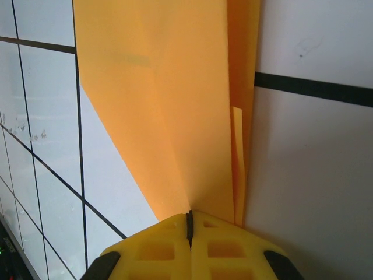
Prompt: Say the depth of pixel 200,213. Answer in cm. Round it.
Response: Measured from the camera, pixel 200,213 is 9 cm away.

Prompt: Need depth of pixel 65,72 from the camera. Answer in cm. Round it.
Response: From the lens, pixel 65,72 is about 14 cm away.

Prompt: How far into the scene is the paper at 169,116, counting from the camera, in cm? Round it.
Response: The distance from the camera to the paper at 169,116 is 9 cm.

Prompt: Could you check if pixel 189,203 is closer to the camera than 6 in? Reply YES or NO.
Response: YES

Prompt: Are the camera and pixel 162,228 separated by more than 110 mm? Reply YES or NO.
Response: NO

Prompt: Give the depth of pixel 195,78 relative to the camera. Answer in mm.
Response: The camera is separated from pixel 195,78 by 74 mm.

